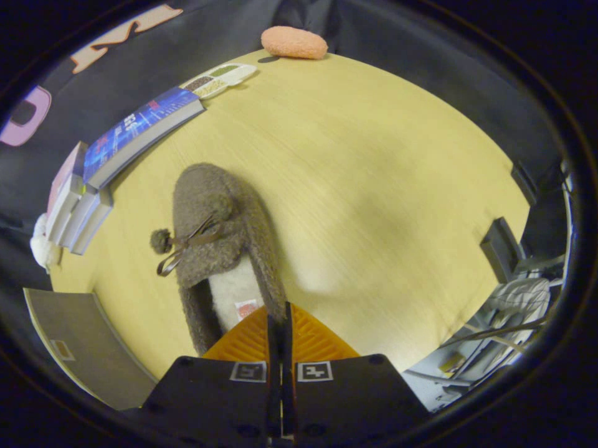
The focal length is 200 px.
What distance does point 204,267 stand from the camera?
0.143 m

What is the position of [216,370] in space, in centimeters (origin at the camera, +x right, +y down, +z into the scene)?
(-3.3, 6.9, 5.7)

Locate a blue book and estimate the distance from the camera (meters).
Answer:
[141, 127], 0.239 meters

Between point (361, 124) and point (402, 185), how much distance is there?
0.109 metres

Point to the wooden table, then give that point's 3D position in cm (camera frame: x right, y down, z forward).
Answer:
[377,186], at (8.3, -4.5, 20.0)

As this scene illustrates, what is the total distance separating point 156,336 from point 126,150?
0.344m

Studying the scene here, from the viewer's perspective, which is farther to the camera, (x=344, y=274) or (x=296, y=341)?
(x=344, y=274)

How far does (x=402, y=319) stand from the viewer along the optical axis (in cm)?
15.6

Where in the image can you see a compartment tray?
(220, 79)

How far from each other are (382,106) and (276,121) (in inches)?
6.27

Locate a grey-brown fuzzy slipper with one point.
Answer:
(218, 236)

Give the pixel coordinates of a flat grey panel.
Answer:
(84, 348)

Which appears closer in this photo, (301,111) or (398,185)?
(398,185)

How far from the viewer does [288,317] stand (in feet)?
0.398

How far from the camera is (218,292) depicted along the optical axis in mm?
165

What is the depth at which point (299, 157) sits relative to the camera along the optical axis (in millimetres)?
225

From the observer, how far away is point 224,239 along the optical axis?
0.494ft

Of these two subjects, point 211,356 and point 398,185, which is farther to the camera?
point 398,185

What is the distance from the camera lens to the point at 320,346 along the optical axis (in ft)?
0.292

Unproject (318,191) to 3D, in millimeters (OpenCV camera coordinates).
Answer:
(20, -38, 208)

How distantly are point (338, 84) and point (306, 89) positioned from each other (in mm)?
58

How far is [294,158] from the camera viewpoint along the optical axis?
0.225 meters
